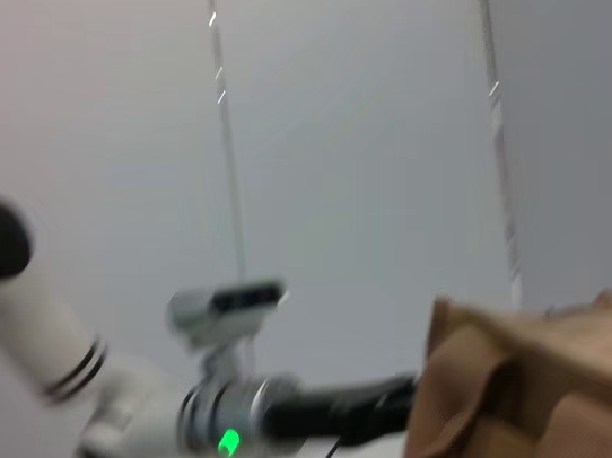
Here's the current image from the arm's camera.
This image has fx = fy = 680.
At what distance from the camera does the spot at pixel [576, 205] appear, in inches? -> 34 inches
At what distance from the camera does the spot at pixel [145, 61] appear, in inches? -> 34 inches
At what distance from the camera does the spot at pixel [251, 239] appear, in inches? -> 36 inches
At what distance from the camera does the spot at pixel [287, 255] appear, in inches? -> 36 inches
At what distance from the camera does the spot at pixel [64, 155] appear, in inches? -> 33 inches
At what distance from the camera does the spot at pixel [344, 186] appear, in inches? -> 37 inches
